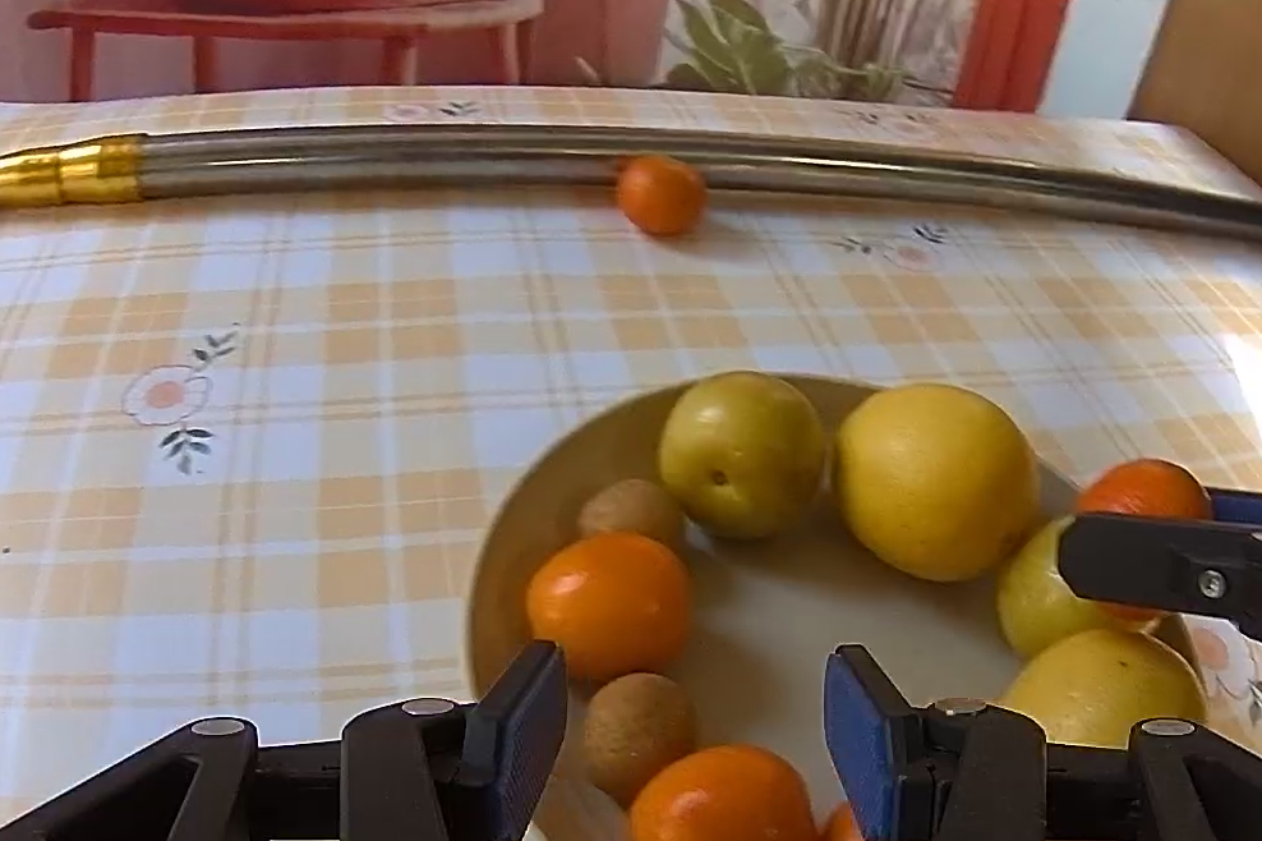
Q1. Across, is the green-yellow fruit bigger than 3 centimetres? Return JSON.
A1. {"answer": true}

Q2. The tangerine or the tan plate, which one's closer? Return JSON.
A2. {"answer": "tangerine"}

Q3. i need the depth for the long metal pole
Use cm. A rough figure will do. Return JSON.
A3. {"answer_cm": 40}

